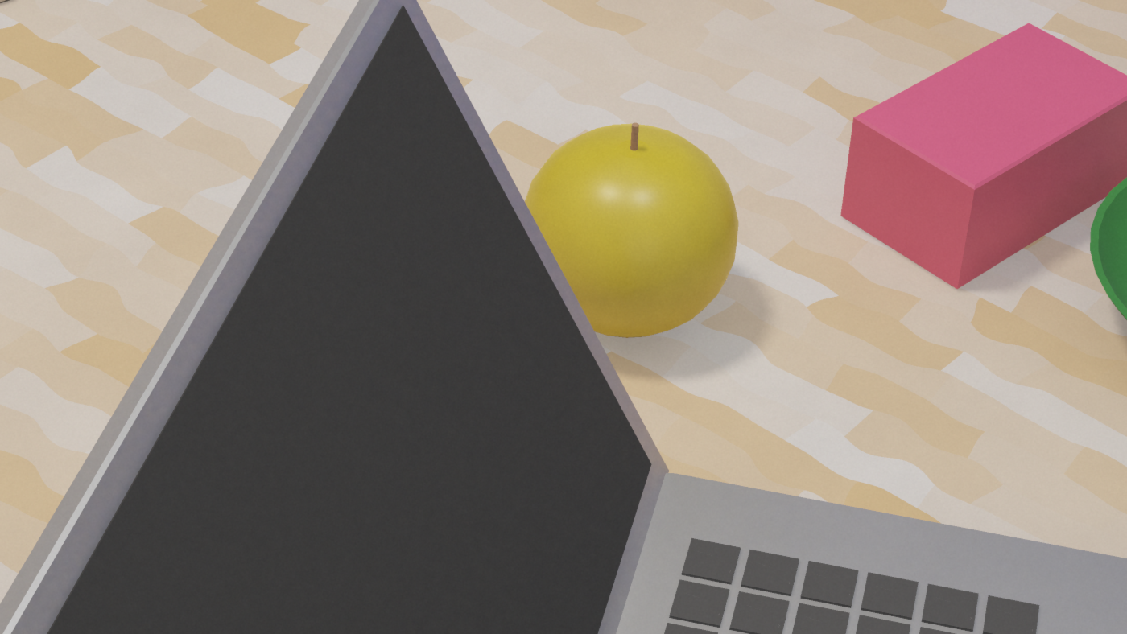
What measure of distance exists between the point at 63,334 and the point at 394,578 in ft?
0.896

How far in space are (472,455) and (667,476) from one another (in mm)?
129

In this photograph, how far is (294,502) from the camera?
0.574 m

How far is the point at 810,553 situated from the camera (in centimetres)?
74.6

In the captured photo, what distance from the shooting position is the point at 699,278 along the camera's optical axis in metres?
0.809

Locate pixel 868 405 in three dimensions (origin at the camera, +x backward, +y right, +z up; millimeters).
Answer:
(-820, 107, -31)

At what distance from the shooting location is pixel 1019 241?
2.903 ft

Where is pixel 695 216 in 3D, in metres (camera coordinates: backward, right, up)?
(-0.803, 0.045, 0.035)

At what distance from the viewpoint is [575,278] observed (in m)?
0.805

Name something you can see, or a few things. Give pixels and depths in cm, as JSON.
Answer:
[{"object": "block", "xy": [988, 154], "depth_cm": 85.6}]

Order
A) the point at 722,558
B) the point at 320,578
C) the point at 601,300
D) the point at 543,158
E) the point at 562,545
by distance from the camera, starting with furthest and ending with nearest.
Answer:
the point at 543,158
the point at 601,300
the point at 722,558
the point at 562,545
the point at 320,578

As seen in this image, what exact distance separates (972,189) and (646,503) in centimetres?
18.2

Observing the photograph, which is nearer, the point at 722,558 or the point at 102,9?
the point at 722,558

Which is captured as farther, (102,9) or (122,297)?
(102,9)

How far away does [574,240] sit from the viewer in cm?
80.2

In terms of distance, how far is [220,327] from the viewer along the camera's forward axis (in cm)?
56.1

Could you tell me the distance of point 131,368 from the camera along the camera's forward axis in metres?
0.824

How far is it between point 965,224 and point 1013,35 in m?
0.106
